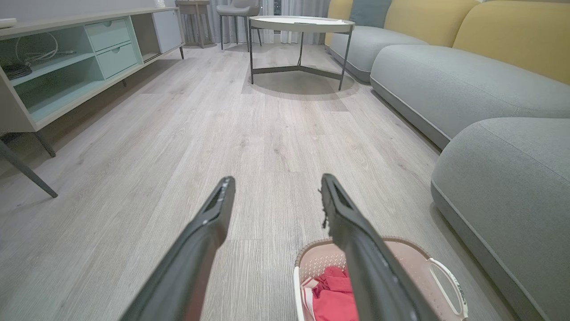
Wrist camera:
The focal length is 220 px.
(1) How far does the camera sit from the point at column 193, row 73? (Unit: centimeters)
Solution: 202.1
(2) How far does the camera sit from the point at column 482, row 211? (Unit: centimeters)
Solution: 52.1
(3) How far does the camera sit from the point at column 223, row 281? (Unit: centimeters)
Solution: 54.9
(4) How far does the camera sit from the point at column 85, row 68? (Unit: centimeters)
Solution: 121.1
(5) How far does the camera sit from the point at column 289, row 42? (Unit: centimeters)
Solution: 360.3
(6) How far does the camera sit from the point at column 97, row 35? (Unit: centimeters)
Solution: 117.9
